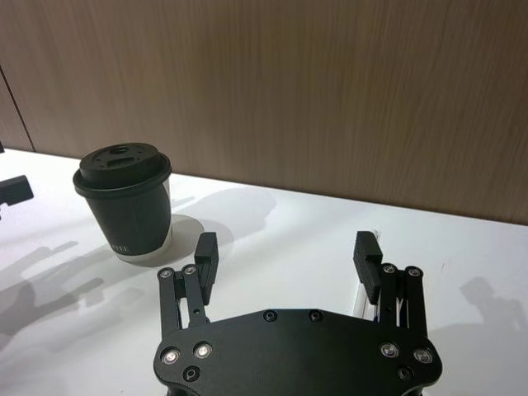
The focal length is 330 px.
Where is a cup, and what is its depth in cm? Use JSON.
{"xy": [121, 179], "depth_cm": 28.4}
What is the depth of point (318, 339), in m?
0.110
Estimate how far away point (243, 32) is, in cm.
37.3
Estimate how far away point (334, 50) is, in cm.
35.2
